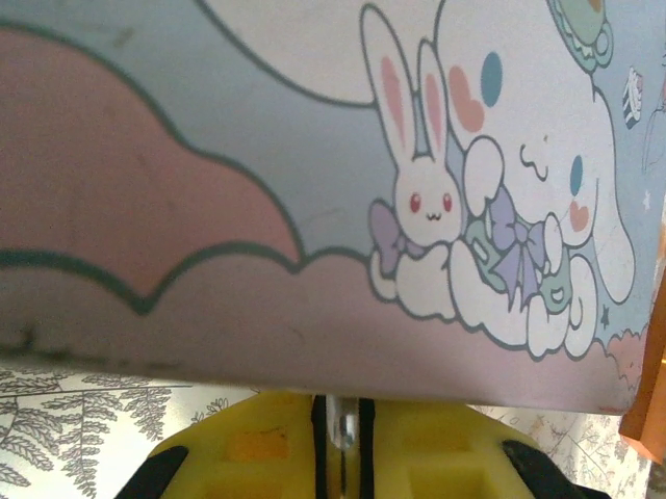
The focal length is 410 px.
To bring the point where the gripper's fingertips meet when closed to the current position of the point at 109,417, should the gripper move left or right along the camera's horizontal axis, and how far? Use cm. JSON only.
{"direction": "left", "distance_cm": 6.1}

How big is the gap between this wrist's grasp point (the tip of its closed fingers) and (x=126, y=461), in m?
0.065

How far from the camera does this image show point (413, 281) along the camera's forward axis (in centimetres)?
6.1

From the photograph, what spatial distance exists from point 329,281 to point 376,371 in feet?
0.052

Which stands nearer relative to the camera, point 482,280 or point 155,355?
point 155,355

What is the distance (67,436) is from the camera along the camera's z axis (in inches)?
3.92

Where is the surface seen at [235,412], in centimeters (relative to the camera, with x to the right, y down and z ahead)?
(-1.9, 3.0, 7.4)

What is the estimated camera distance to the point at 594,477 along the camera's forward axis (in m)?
0.364

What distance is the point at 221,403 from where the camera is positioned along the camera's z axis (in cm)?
12.5

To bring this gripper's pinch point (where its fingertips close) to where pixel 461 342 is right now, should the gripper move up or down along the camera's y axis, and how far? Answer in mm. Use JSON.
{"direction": "up", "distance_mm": 19}

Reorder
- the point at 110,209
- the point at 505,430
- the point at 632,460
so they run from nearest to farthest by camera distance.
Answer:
the point at 110,209 → the point at 505,430 → the point at 632,460

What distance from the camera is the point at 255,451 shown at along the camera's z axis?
0.203 feet

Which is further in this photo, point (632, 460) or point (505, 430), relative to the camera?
point (632, 460)

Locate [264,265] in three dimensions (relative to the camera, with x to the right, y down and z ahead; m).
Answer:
(-0.009, 0.002, 0.049)

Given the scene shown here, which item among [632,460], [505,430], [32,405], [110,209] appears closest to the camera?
[110,209]

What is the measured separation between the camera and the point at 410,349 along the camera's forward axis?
0.061m

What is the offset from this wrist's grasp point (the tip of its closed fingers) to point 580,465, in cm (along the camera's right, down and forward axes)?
(20.2, 14.6, 24.2)

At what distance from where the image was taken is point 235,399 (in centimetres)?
12.8

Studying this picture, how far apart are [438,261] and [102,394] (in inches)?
3.67

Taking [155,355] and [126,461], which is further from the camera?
[126,461]

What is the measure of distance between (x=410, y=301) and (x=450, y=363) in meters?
0.015

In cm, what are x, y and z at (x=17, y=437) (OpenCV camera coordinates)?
(-7.4, 4.3, 9.3)

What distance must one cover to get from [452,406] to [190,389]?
0.078 m

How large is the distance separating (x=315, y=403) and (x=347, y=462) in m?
0.011

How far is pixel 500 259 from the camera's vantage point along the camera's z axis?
0.073m

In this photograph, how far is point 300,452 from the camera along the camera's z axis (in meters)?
0.061
